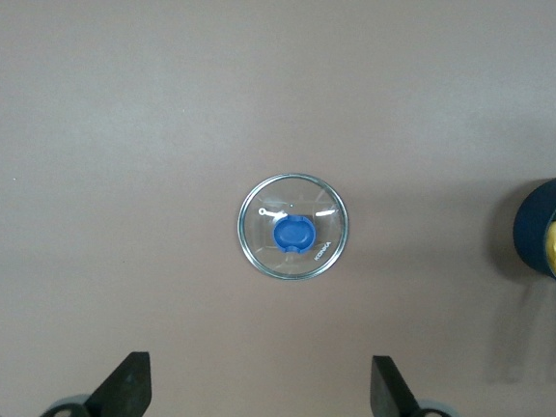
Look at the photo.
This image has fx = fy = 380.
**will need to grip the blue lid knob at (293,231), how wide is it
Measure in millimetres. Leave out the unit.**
60

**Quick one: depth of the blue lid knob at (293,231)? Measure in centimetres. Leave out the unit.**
53.0

